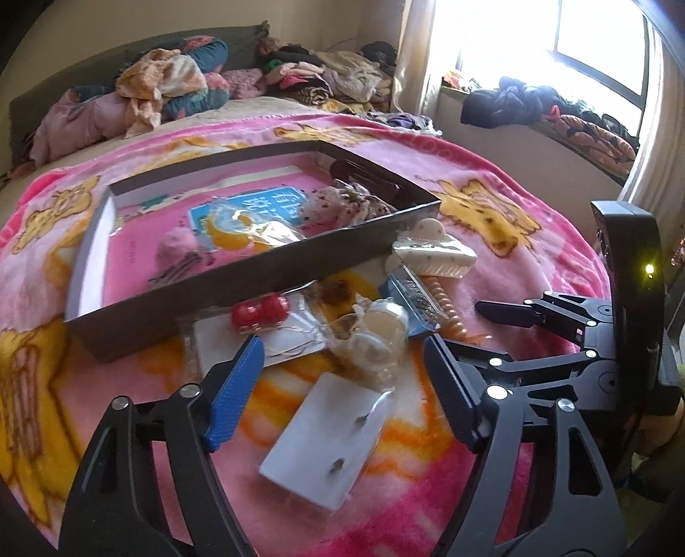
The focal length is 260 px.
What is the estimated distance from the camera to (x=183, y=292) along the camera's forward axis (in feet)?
0.395

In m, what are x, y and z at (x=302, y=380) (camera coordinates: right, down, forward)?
(-0.021, 0.057, 0.132)

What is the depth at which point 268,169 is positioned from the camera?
330 mm

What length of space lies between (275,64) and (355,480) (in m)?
1.916

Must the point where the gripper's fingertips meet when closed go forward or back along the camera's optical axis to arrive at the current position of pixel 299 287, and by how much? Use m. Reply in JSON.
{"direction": "forward", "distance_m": 0.038}

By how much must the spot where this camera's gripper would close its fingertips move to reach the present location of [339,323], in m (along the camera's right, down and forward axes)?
(-0.001, -0.003, 0.032)

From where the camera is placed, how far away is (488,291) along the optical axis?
208 mm

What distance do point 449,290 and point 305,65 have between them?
67.65 inches

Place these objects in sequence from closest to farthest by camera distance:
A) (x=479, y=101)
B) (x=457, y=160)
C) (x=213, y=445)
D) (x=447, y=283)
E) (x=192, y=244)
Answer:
(x=213, y=445) → (x=192, y=244) → (x=447, y=283) → (x=457, y=160) → (x=479, y=101)

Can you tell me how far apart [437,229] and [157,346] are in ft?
0.735

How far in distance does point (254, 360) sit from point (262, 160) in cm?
30.0

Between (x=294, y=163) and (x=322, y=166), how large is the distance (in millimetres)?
41

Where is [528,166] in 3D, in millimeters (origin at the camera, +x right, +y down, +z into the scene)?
(1116, -636, 1193)

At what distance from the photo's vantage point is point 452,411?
0.078 m

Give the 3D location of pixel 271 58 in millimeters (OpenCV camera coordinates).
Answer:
(-481, -1460, 1306)

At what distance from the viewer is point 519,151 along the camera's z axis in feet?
3.942

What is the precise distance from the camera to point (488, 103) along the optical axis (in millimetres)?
1221

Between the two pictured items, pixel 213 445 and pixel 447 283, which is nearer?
pixel 213 445

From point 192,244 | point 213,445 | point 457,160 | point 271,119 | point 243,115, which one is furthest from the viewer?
point 243,115

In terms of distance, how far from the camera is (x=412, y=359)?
0.156 m

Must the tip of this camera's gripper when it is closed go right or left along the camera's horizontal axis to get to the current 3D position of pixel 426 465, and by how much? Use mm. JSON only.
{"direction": "right", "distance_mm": 44}

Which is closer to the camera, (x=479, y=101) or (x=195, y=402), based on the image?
(x=195, y=402)

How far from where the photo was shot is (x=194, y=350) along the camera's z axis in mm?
122

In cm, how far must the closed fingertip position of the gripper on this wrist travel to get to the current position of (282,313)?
3.5

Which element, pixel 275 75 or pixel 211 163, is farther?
pixel 275 75

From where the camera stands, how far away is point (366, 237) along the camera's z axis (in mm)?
187

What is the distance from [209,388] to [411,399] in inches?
4.25
